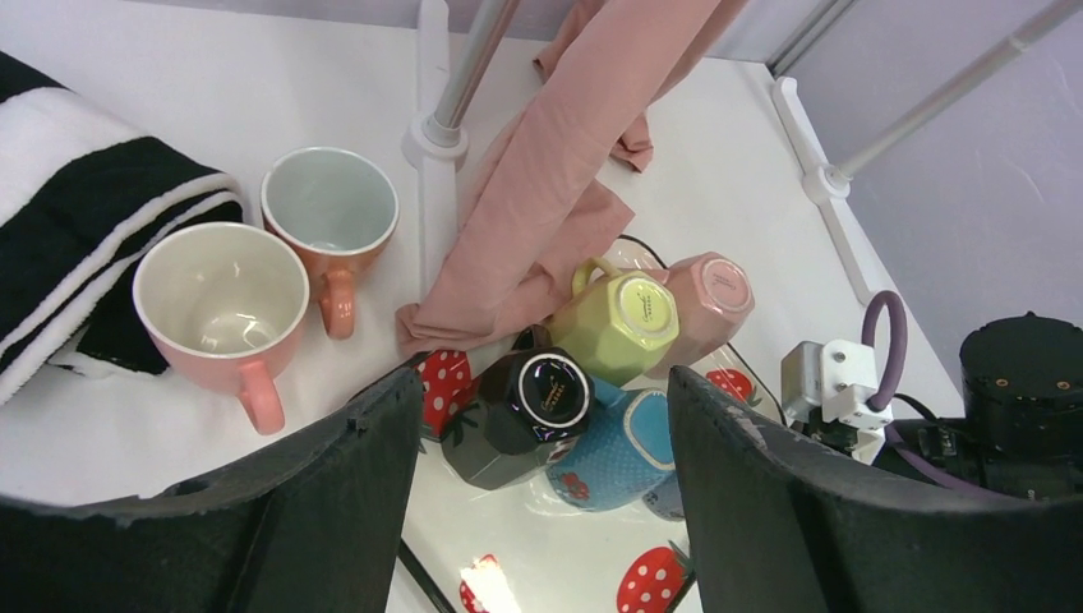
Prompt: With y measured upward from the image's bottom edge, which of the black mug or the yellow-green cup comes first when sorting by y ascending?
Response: the black mug

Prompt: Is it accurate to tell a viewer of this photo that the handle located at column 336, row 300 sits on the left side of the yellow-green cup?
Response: yes

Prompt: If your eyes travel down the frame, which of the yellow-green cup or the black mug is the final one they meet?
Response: the black mug

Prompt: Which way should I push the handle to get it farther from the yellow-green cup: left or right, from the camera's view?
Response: left

